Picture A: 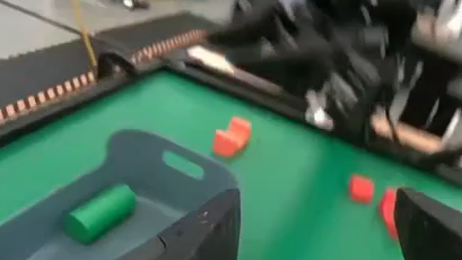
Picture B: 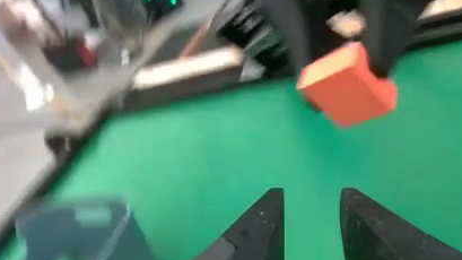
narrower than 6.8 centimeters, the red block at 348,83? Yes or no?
Yes.
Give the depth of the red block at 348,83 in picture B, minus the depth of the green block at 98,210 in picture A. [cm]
-18.2 centimeters.
